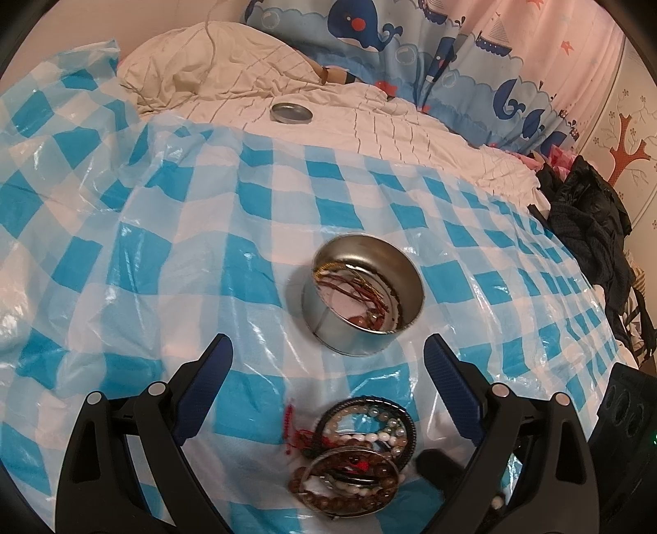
Could you estimate how far the cream quilt at x=369, y=107 is from the camera, in mm?
Looking through the camera, the cream quilt at x=369, y=107 is about 653 millimeters away.

Which is farther from the spot the photo was taken from, the blue-checked plastic sheet at x=184, y=230 or the round metal tin at x=361, y=291?
For the blue-checked plastic sheet at x=184, y=230 versus the round metal tin at x=361, y=291, the deeper object is the round metal tin.

So how far is the blue-checked plastic sheet at x=184, y=230 from the round metal tin at x=361, y=291, in mm?
Measured in 3D, the distance from the blue-checked plastic sheet at x=184, y=230 to the round metal tin at x=361, y=291 is 174 millimeters.

Which of point x=443, y=100 and point x=292, y=433 is at the greater distance from the camera?
Looking at point x=443, y=100 and point x=292, y=433, the one further back is point x=443, y=100.

